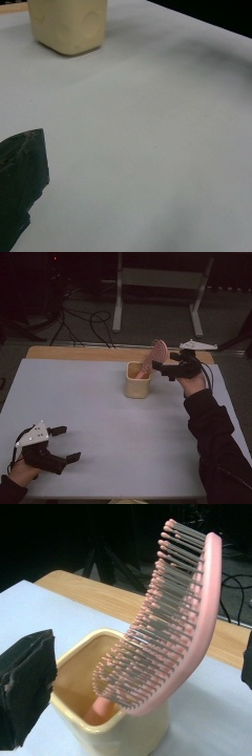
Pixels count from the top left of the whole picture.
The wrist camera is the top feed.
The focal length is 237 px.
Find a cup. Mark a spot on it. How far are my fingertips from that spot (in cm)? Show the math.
Where the fingertips would meet: at (161, 146), depth ≈ 11.4 cm
Cup: at (68, 24), depth ≈ 28.9 cm
Ahead = object depth - fingertip depth = 28.9 - 11.4 = 17.5 cm
Right of the fingertips ≈ -9.9 cm
Down from the fingertips ≈ -13.8 cm
Distance = sqrt(ahead^2 + right^2 + down^2) = sqrt(17.5^2 + (-9.9)^2 + (-13.8)^2) = 24.4 cm
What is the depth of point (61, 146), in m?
0.20
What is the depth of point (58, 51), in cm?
31.6
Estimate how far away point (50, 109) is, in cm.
23.8
